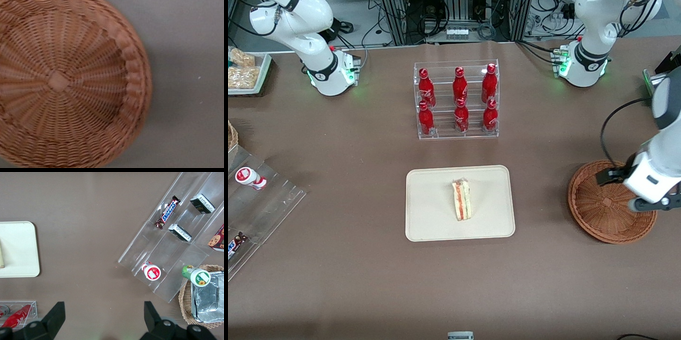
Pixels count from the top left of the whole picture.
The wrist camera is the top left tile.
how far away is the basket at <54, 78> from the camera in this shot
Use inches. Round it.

18 inches

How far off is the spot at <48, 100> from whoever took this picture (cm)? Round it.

48 centimetres

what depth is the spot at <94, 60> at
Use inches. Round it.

18 inches

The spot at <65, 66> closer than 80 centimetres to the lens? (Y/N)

Y

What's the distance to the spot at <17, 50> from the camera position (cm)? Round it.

46 centimetres

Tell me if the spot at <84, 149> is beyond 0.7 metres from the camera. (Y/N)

N

